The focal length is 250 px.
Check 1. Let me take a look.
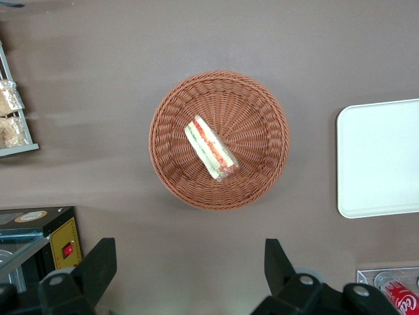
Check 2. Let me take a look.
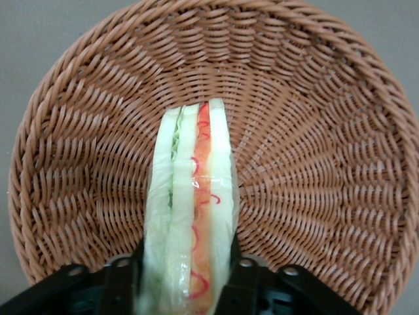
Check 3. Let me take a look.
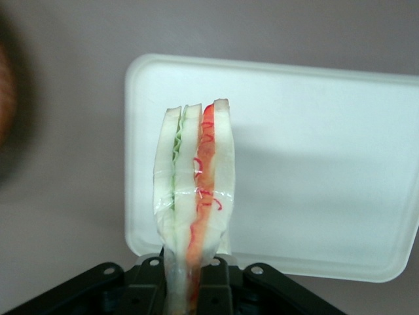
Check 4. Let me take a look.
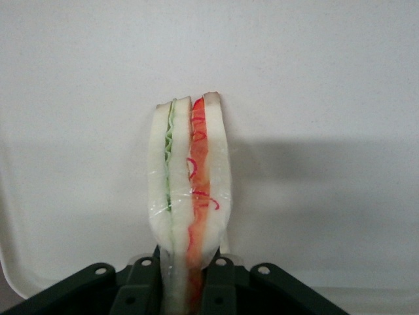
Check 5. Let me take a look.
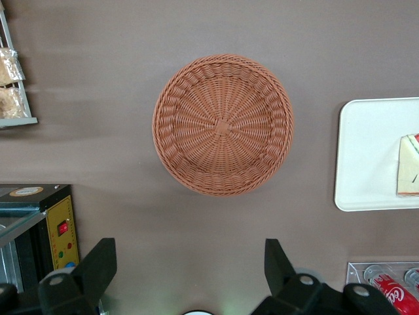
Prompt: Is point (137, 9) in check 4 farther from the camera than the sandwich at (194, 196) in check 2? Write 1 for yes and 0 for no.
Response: 1

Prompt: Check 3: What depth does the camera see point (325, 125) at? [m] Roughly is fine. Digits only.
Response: 0.31

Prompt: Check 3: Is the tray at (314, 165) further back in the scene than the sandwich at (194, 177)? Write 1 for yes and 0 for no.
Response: 1

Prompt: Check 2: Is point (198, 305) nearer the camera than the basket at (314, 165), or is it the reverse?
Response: point (198, 305)

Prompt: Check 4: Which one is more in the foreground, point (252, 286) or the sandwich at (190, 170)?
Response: point (252, 286)

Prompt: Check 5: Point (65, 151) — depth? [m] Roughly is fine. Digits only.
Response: 0.59

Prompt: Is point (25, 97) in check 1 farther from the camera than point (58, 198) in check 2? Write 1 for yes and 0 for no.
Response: 1

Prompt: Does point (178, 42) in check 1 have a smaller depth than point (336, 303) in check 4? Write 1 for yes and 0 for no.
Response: 0

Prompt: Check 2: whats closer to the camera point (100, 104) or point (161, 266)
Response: point (161, 266)

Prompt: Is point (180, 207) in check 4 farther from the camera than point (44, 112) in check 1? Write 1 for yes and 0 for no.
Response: 0

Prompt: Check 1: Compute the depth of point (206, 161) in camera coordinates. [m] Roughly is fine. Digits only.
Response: 0.49

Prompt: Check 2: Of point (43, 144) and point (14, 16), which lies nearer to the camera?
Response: point (43, 144)

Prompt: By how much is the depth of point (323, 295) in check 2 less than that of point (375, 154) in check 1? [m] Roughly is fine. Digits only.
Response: 0.49

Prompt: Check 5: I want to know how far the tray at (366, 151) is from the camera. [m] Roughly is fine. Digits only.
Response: 0.59

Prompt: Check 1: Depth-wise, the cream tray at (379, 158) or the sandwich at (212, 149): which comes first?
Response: sandwich

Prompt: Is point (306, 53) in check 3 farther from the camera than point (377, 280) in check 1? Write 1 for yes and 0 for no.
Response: 0

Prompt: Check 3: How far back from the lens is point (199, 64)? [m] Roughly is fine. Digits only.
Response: 0.30

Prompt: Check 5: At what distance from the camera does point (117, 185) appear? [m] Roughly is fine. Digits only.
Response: 0.61

